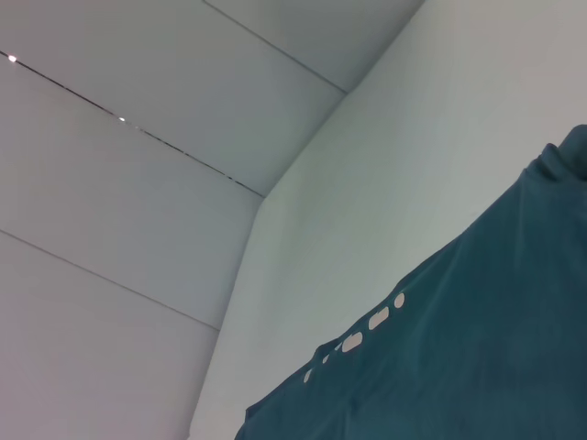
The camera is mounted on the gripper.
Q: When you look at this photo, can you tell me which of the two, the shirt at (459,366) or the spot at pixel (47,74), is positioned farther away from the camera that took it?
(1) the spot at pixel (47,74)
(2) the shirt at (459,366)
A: (1) the spot at pixel (47,74)
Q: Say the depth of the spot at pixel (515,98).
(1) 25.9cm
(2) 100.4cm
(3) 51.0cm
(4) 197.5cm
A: (3) 51.0cm
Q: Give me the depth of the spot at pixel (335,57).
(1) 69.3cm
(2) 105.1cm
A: (2) 105.1cm
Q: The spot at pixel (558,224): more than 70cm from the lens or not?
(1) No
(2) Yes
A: (1) No
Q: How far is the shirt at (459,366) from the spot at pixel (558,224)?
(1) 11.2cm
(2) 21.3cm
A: (1) 11.2cm
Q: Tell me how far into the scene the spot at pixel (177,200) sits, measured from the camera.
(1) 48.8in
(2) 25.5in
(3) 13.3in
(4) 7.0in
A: (1) 48.8in
